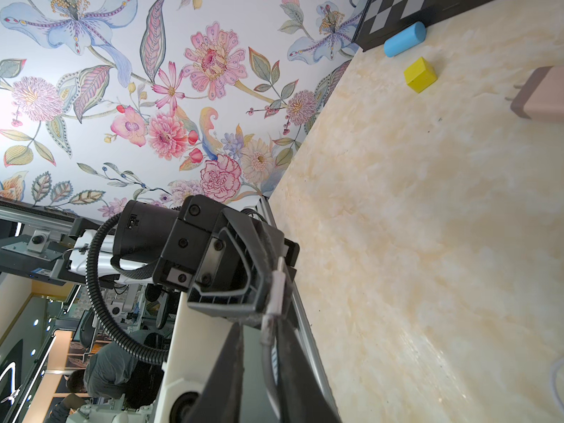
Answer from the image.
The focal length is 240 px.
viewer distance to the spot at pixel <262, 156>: 28.2 inches.
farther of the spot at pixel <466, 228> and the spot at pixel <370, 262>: The spot at pixel <370, 262>.
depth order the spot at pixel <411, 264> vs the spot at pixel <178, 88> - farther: The spot at pixel <178, 88>.
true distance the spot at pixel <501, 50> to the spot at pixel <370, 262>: 11.6 inches.
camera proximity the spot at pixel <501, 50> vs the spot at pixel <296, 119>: The spot at pixel <501, 50>.
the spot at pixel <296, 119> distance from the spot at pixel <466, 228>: 19.7 inches.
